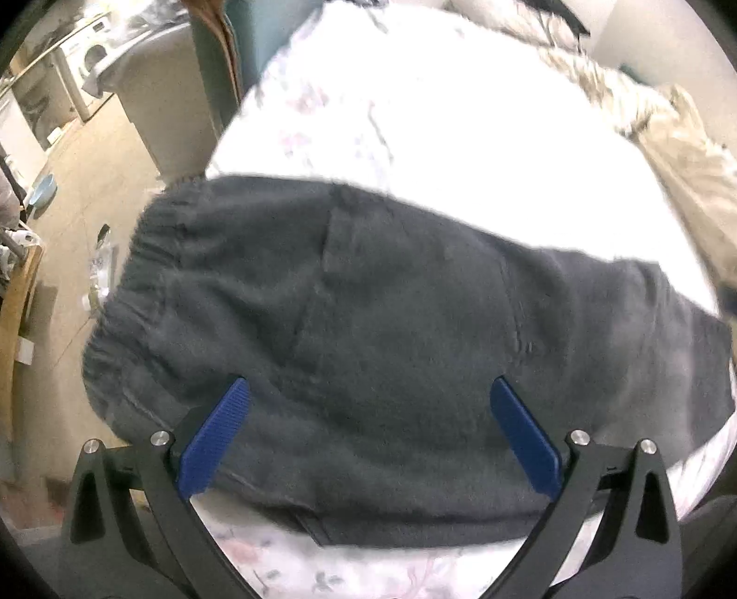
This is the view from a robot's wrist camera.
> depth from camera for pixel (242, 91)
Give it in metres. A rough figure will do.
0.26 metres
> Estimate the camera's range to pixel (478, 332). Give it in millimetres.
194 millimetres
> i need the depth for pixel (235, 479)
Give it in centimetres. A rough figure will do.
13 centimetres
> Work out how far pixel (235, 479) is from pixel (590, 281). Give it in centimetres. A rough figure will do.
33 centimetres
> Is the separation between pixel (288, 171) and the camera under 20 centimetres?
no
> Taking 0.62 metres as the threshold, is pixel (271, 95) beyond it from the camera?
no
